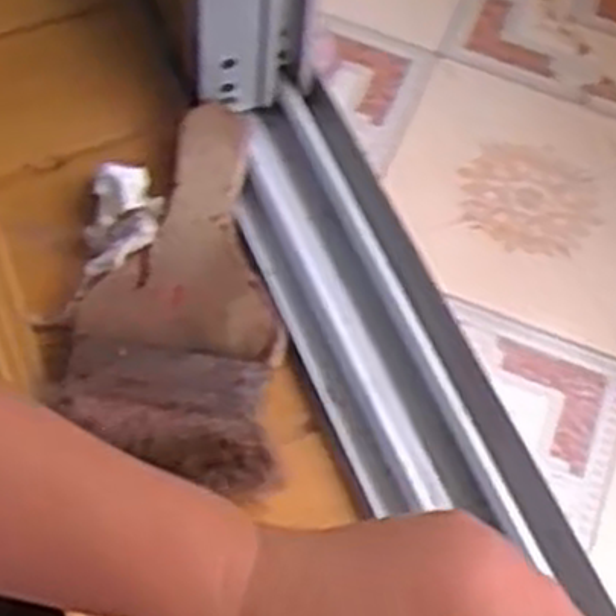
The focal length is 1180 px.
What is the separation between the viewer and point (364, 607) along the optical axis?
0.358m

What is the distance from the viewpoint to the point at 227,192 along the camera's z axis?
56.3cm

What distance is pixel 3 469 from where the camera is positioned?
1.242 feet

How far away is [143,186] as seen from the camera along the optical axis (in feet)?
1.850

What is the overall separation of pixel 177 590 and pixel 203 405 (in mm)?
141

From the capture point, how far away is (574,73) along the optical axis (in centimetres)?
181.7

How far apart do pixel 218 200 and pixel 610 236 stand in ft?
4.033

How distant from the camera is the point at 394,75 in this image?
71.34 inches

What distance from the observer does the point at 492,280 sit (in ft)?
5.320

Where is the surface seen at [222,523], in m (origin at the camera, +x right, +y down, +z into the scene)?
(-0.026, 0.066, 0.375)

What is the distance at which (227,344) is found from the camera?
20.51 inches

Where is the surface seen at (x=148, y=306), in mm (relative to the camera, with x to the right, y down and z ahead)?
(-72, -1, 533)

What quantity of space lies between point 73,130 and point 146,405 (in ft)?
0.562

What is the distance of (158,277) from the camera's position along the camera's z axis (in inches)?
21.26

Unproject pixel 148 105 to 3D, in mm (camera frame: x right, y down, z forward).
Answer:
(-82, -104, 599)
